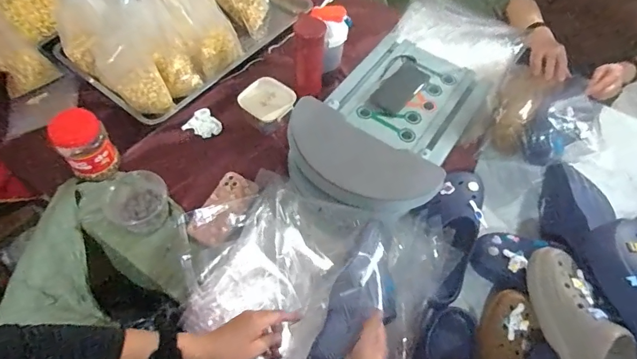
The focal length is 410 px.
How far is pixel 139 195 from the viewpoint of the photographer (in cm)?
81.8

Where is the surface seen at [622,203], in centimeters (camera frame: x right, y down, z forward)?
(65.0, 5.2, 88.3)

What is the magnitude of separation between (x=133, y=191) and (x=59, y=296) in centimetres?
23.4

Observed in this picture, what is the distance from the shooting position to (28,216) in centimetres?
93.8

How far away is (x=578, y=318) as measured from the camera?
58.0 cm

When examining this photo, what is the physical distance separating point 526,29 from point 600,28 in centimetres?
22.4

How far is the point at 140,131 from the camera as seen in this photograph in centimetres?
97.6

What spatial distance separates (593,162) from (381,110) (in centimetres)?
48.0

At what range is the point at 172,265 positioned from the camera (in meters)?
0.77

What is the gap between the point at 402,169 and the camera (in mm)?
798

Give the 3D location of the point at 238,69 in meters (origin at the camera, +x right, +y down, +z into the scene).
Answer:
(-0.198, -0.271, 1.021)

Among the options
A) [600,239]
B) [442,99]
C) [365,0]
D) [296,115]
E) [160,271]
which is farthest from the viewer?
[365,0]

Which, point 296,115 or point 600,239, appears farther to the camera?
point 296,115

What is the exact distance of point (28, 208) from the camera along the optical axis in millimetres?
941

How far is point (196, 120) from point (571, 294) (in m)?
0.78

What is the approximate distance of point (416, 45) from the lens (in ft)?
3.33

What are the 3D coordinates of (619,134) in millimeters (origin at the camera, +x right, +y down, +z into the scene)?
(723, -109, 992)

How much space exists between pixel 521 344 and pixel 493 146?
1.353 feet

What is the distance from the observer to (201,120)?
92.3 centimetres

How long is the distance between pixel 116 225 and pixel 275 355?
0.44m

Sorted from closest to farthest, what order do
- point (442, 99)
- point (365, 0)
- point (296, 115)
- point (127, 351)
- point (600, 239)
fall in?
point (127, 351) < point (600, 239) < point (296, 115) < point (442, 99) < point (365, 0)

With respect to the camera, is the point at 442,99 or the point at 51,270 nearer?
the point at 51,270

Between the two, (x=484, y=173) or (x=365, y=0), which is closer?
(x=484, y=173)
